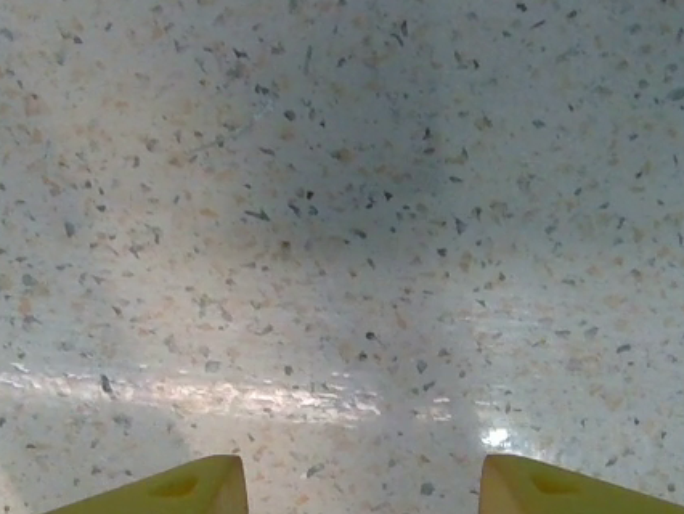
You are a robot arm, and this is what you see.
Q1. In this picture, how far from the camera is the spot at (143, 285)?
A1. 5.6 inches

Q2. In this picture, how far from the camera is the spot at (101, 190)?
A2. 5.4 inches

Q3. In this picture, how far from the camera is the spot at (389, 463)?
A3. 6.1 inches

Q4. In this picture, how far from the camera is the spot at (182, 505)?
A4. 2.9 inches

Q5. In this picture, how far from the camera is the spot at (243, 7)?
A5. 5.0 inches

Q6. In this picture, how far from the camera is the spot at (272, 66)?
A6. 5.1 inches

